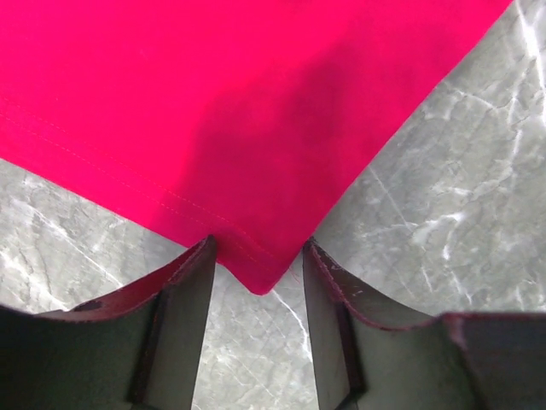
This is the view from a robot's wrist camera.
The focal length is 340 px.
[request] I want to know how far point (326, 221) is from the camera.
[reply] Along the camera's viewing axis, point (326, 221) is 14.6 cm out.
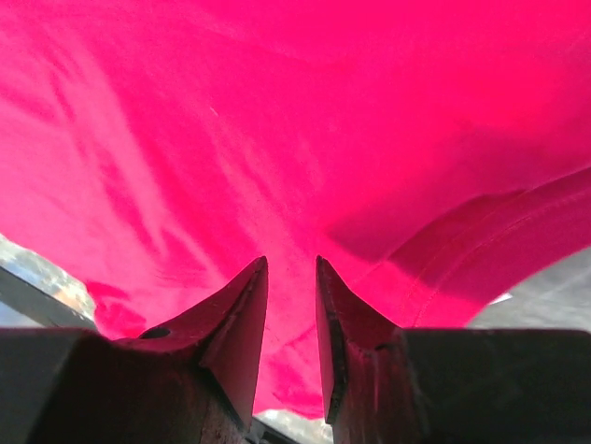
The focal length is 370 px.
[request] I want to know how far point (333, 39) is from the camera.
[reply] Along the camera's viewing axis, point (333, 39) is 10.5 cm out.
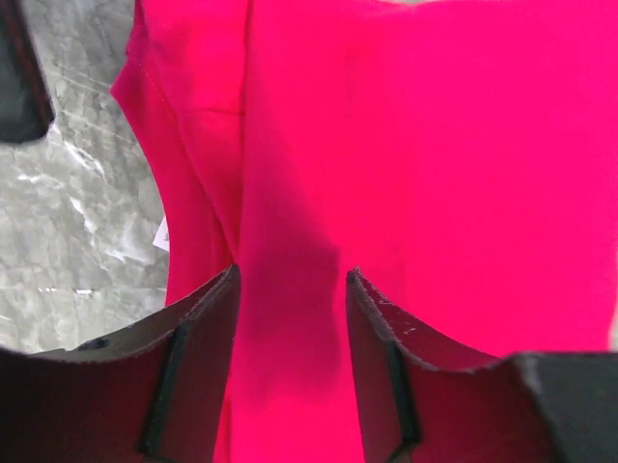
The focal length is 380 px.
[request] I want to know how far point (205, 98) is from the camera.
[reply] Along the camera's viewing axis, point (205, 98) is 16.2 cm out.
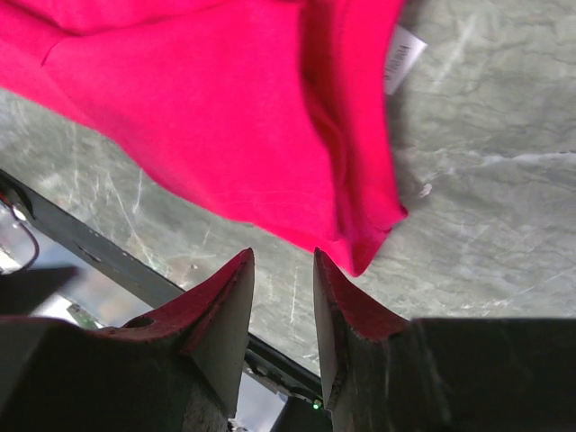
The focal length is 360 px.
[request] I want to know how far point (392, 74) is from the camera.
[reply] Along the camera's viewing axis, point (392, 74) is 14.0 cm out.
